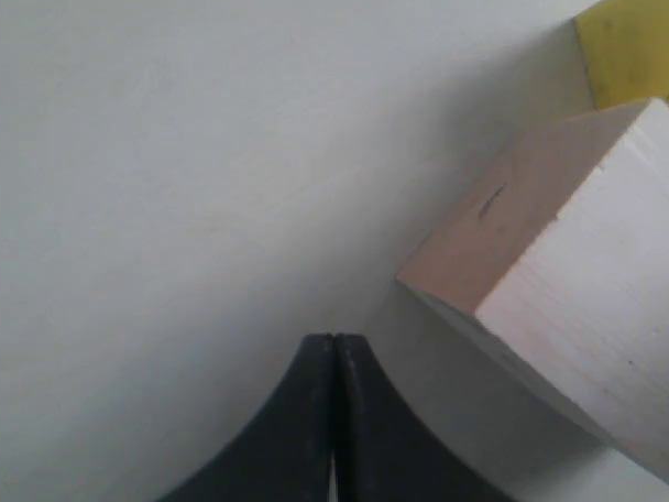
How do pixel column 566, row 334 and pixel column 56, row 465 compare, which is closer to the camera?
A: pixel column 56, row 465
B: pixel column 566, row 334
B
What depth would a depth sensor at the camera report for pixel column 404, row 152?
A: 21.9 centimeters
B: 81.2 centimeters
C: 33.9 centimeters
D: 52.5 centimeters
A
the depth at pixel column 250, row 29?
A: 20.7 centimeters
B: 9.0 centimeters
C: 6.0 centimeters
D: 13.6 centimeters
A
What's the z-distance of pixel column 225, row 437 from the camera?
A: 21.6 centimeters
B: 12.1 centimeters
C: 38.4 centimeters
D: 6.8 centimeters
A
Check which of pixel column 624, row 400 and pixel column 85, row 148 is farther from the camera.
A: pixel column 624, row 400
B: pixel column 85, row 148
B
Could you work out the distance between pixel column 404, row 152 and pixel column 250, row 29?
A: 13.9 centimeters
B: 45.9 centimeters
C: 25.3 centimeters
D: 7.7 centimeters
D
